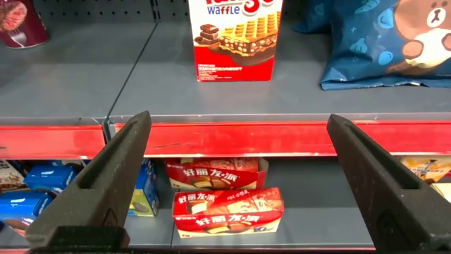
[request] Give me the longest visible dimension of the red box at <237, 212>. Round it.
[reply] 24cm
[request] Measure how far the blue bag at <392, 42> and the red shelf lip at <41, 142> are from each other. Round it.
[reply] 41cm
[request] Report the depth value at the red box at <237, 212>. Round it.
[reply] 50cm
